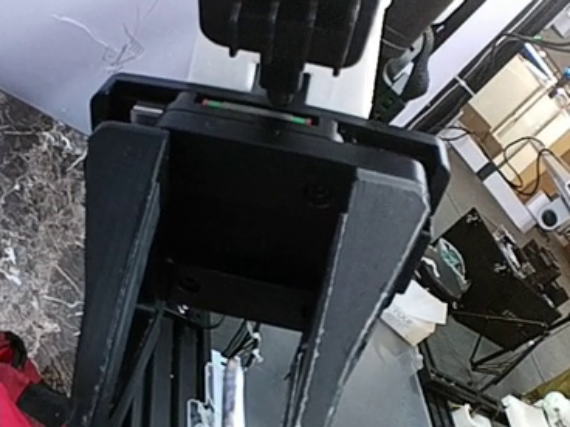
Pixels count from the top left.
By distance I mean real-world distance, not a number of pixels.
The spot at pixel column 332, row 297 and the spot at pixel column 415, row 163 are 47 mm apart.
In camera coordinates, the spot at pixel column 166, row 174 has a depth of 132 mm.
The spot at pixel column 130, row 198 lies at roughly 117 mm from the camera.
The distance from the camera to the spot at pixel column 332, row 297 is 112 mm.
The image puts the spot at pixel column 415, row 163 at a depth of 138 mm.
